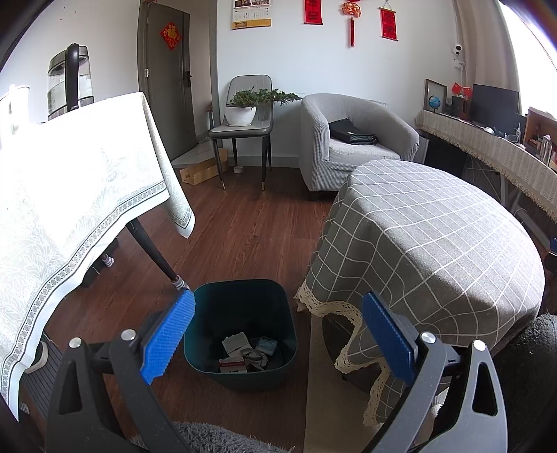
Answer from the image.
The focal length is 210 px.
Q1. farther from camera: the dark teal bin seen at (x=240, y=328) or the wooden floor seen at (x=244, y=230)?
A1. the wooden floor

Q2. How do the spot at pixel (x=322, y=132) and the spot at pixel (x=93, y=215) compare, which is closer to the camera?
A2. the spot at pixel (x=93, y=215)

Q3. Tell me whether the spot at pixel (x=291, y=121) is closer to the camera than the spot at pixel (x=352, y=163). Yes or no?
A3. no

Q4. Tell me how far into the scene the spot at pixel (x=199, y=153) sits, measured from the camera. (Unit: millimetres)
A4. 2343 mm

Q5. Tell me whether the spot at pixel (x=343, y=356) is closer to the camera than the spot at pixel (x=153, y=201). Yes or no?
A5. yes

